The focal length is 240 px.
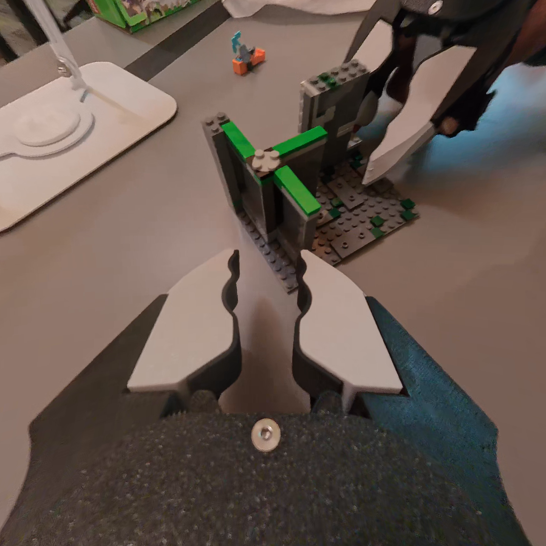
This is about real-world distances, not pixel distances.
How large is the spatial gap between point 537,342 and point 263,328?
7.06 inches

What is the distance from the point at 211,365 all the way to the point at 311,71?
35.1 cm

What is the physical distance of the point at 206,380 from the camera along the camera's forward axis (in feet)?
0.217

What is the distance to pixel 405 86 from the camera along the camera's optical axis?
0.684 feet

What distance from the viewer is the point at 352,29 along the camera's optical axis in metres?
0.320

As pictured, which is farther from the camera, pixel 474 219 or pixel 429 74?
pixel 474 219

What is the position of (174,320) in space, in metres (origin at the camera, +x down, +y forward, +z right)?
(0.016, 0.080, -0.033)

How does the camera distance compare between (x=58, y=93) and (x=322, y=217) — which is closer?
(x=322, y=217)

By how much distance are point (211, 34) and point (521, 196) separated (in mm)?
414

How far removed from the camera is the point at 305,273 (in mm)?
106

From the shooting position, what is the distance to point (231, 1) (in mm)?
328

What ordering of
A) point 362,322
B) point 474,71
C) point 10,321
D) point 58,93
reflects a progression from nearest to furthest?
point 362,322, point 474,71, point 10,321, point 58,93

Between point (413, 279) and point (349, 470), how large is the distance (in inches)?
6.45

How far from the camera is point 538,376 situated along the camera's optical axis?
0.497 feet

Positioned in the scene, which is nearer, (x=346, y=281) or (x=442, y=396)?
(x=442, y=396)

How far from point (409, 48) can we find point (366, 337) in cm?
23.3

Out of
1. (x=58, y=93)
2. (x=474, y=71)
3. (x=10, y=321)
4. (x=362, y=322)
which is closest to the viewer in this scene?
(x=362, y=322)

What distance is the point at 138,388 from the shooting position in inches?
2.39

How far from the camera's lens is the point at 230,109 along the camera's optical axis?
26.2 centimetres

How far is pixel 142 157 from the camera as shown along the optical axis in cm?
23.5

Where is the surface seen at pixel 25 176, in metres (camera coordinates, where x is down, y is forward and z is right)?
(-0.092, 0.223, -0.234)

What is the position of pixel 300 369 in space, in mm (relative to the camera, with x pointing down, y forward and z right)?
(29, 74, 8)

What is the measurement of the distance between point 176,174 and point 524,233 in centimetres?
29.8
